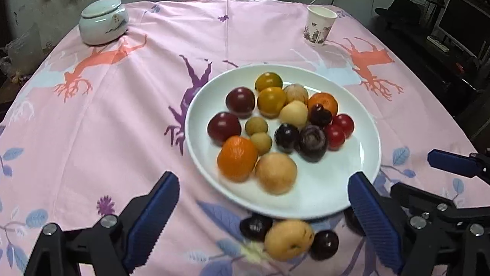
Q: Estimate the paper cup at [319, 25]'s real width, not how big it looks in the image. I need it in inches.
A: 2.3 inches
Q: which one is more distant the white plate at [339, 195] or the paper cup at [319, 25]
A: the paper cup
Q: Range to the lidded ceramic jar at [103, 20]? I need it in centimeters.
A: 41.6 centimeters
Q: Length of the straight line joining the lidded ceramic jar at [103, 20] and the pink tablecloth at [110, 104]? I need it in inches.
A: 9.8 inches
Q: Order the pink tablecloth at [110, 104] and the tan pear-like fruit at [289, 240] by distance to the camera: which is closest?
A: the tan pear-like fruit
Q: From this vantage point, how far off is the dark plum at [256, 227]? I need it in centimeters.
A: 20.4 centimeters
